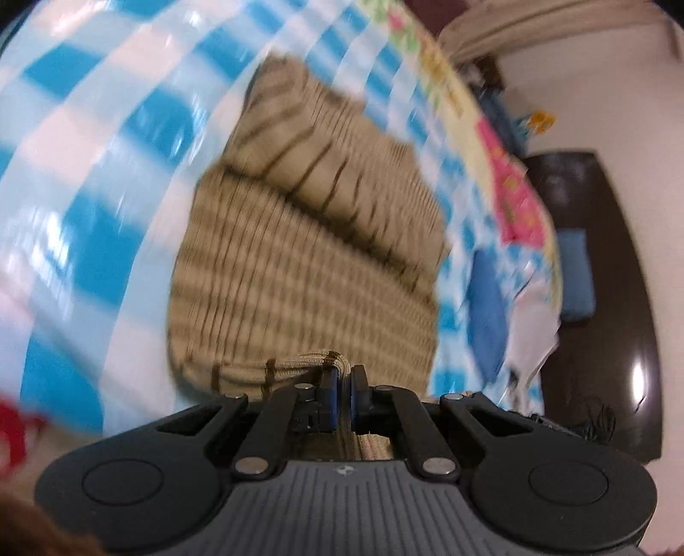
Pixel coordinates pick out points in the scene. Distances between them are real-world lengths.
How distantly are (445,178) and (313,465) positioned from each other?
2.041 feet

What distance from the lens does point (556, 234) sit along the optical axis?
1.071 meters

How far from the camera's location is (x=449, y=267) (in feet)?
1.749

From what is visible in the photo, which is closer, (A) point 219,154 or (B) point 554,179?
(A) point 219,154

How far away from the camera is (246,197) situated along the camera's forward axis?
0.241 m

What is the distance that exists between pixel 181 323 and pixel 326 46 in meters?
0.440

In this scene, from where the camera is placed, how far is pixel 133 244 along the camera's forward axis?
165 millimetres

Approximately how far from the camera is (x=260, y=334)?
9.07 inches

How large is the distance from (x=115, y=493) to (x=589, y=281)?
1360mm

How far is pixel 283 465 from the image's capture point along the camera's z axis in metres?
0.061

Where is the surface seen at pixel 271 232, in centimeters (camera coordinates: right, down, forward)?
(-6.1, -5.4, 25.7)

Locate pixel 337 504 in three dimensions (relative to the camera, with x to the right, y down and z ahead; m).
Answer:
(-0.001, 0.038, 0.049)

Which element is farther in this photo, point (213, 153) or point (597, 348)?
point (597, 348)

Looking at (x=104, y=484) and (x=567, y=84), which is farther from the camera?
(x=567, y=84)

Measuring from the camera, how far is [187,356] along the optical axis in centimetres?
18.1

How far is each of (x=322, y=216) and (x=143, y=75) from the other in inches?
8.24

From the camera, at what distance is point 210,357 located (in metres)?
0.195
